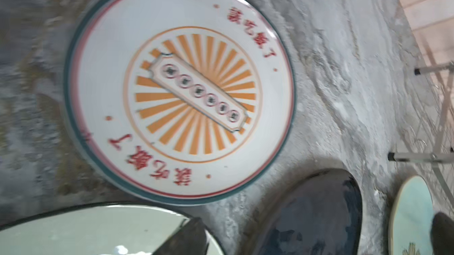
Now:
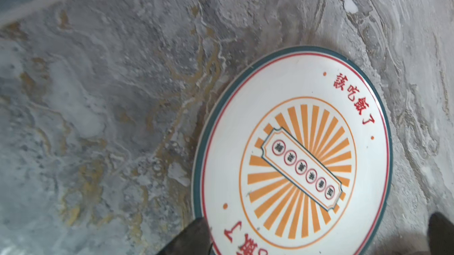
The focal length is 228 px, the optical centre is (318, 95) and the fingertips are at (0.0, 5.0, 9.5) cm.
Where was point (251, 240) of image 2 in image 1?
[145, 152]
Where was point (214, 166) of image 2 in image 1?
[89, 81]
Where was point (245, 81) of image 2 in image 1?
[118, 0]
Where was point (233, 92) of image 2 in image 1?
[102, 8]
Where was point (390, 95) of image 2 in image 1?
[296, 37]
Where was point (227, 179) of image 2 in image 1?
[109, 94]
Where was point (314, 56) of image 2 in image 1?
out of view
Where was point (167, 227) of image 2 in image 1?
[42, 139]
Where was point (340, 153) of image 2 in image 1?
[242, 82]
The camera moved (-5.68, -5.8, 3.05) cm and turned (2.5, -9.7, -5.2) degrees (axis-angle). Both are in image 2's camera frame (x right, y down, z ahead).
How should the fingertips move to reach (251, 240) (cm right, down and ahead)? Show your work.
Match in image 1: (145, 152)
Lens distortion: small
Without the rotation = (145, 152) rotated by (-2.5, 9.7, 5.2) degrees = (194, 143)
Parallax in y = 143 - 240 = -97 px
Pixels from centre = 143 - 95 = 48 px
Depth = (focal length * move down - pixels from centre * move ahead) / parallax = (228 * (-5.8) - 48 * 3.05) / (-97) = (-1322.4 - 146.4) / (-97) = -1468.8 / (-97) = 15.1 cm
Right of the camera: about -4.5 cm
Down from the camera: about 9.0 cm
Offset = (right, down, depth) - fingertips = (-4.5, 9.0, 15.1) - (0.0, 5.0, 9.5) = (-4.5, 4.0, 5.6) cm
Would the fingertips close on that exact spot? no
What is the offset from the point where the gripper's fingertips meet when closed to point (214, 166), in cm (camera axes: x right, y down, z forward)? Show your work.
Match in image 1: (89, 81)
Lens distortion: small
Without the rotation = (89, 81) rotated by (-2.5, 9.7, 5.2) degrees = (158, 76)
Parallax in y = 76 - 166 = -90 px
Pixels from centre = 76 - 95 = -19 px
Depth = (focal length * move down - pixels from centre * move ahead) / parallax = (228 * (-5.8) - (-19) * 3.05) / (-90) = (-1322.4 - (-57.95)) / (-90) = -1264.45 / (-90) = 14.0 cm
Right of the camera: about -6.4 cm
Down from the camera: about 4.1 cm
Offset = (right, down, depth) - fingertips = (-6.4, 4.1, 14.0) - (0.0, 5.0, 9.5) = (-6.4, -0.9, 4.5) cm
Would the fingertips close on that exact spot? no
